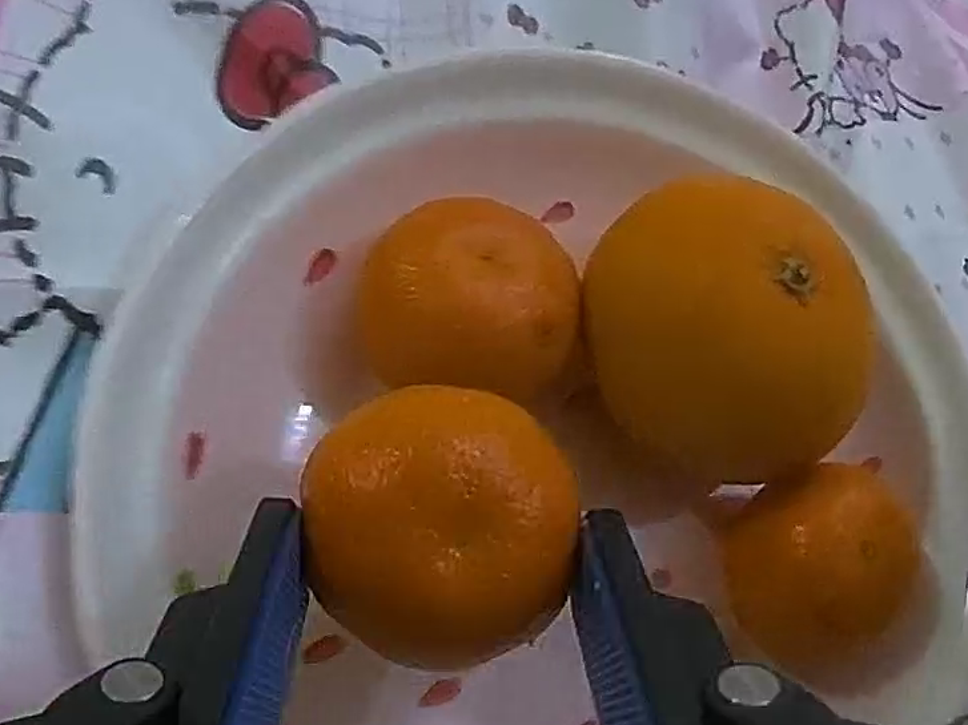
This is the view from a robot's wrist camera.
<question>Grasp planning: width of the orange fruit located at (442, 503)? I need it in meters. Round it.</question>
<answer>~0.04 meters</answer>
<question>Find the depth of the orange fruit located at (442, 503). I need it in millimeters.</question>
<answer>~109 millimeters</answer>
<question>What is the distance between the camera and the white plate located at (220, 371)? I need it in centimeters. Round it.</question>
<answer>~15 centimeters</answer>
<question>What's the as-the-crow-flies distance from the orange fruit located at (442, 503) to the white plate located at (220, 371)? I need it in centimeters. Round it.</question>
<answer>~6 centimeters</answer>
